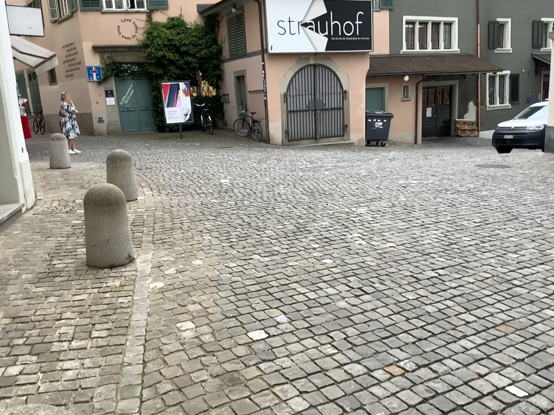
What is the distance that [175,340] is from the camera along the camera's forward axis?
9.54 ft

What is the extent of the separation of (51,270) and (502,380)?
3.41m

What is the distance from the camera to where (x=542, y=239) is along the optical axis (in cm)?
496

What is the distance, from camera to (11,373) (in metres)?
2.59

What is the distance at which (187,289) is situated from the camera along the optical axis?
3.67 m

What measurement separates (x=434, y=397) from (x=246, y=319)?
125 centimetres

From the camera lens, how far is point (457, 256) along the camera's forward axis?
14.5 ft

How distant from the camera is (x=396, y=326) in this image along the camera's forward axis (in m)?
3.09

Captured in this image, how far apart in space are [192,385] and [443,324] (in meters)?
1.62

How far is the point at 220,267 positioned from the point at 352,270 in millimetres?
1076

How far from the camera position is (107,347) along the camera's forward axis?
112 inches

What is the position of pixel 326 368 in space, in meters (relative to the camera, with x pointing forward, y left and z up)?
(2.60, -0.26, -0.84)

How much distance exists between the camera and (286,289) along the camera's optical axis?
3664 millimetres

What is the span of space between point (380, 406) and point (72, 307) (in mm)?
2170

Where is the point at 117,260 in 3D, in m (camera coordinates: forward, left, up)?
(4.23, 1.35, -0.45)

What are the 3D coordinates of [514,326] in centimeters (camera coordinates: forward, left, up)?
(312, -149, -75)

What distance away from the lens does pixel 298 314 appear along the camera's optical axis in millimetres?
3238

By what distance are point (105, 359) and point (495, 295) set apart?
2659mm
